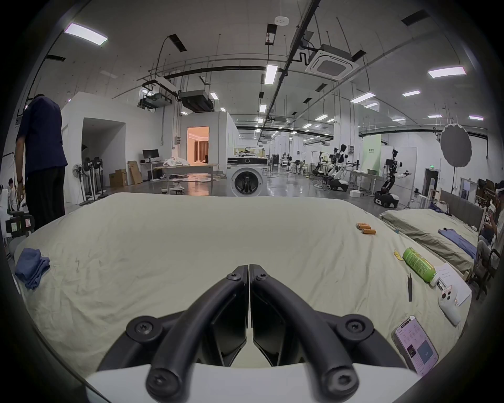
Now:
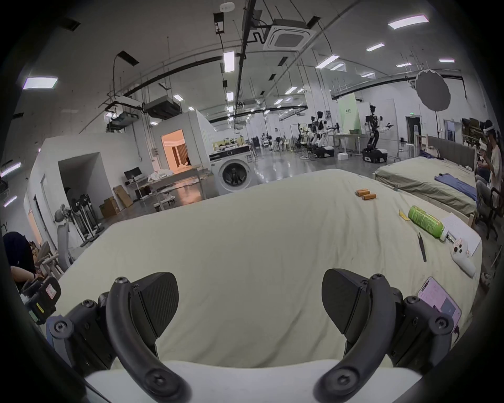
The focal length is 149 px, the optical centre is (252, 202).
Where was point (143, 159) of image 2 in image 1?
[164, 144]
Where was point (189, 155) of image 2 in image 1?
[208, 153]
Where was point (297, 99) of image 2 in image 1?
[325, 128]
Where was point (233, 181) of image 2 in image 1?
[243, 189]
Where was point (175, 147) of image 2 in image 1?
[197, 142]
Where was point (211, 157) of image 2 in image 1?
[229, 159]
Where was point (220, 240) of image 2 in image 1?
[215, 233]
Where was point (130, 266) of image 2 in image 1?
[121, 232]
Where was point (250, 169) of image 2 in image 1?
[262, 182]
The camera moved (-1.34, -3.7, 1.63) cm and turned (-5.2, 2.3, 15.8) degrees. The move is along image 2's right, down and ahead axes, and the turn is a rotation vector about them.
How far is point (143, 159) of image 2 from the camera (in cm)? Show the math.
In image 1: (164, 144)
Lens distortion: too large to triangulate
Depth by eye ≈ 539.7 cm
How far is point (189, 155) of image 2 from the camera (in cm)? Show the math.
In image 1: (208, 153)
Lens distortion: too large to triangulate
Depth by eye ≈ 643.8 cm
